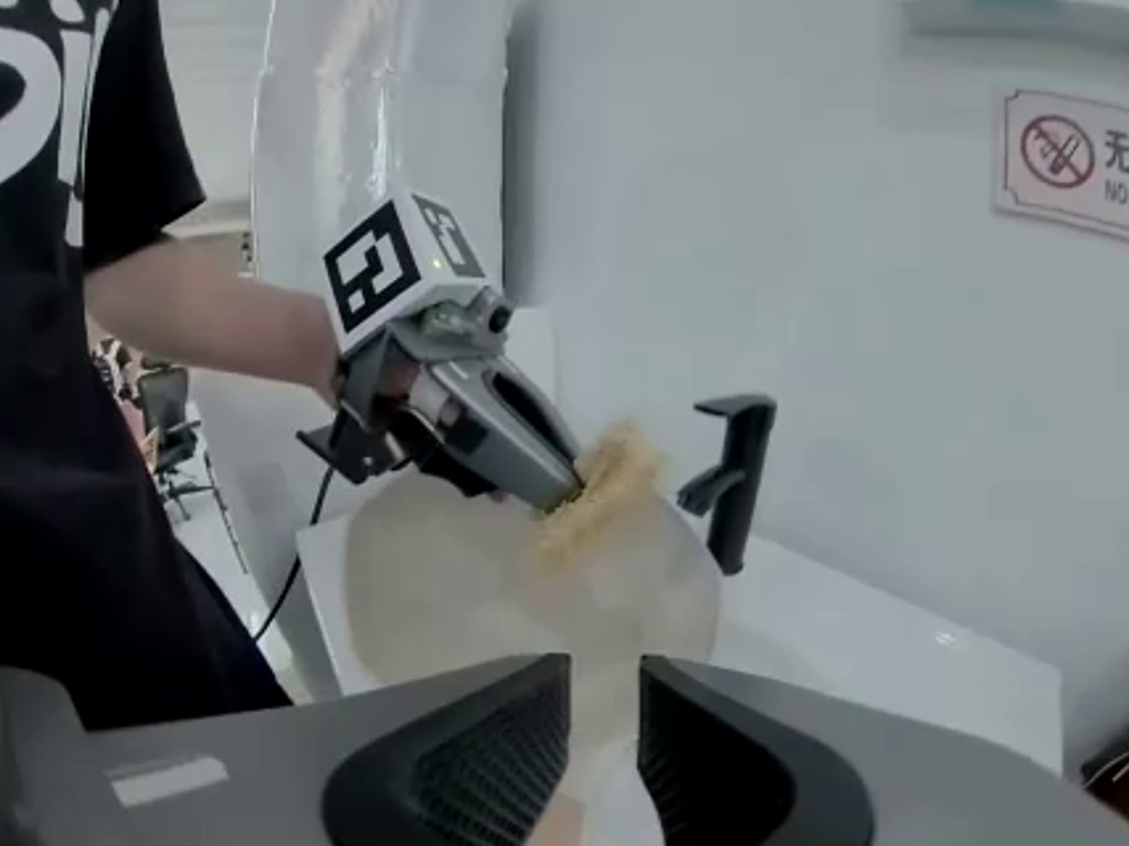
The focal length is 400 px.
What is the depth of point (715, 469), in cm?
34.4
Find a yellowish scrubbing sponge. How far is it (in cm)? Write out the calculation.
Position in the image: (622, 466)
Endpoints: (534, 557), (648, 443)
Apparent size = √((648 − 534)² + (557 − 443)²) = 161 px
Physical size ≈ 8.2 cm
Distance = focal length × physical size ÷ apparent size = 400 × 8.2 ÷ 161 = 20.4 cm
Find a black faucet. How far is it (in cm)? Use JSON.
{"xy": [746, 442], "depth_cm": 33.6}
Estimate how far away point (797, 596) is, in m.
0.37
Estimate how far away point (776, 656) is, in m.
0.31
